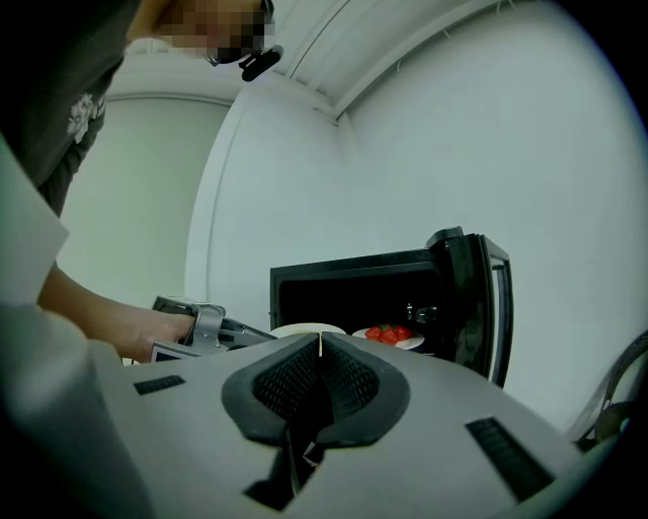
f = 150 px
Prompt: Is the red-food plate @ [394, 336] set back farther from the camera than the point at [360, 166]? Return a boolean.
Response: false

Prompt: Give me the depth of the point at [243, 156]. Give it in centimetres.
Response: 77.1 centimetres

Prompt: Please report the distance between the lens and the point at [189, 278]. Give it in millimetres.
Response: 533 millimetres

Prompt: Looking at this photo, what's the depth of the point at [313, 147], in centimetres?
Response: 110.1 centimetres

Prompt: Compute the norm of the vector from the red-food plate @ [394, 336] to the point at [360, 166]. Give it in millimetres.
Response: 1272 millimetres

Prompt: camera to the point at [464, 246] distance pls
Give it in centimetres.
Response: 14.6 centimetres

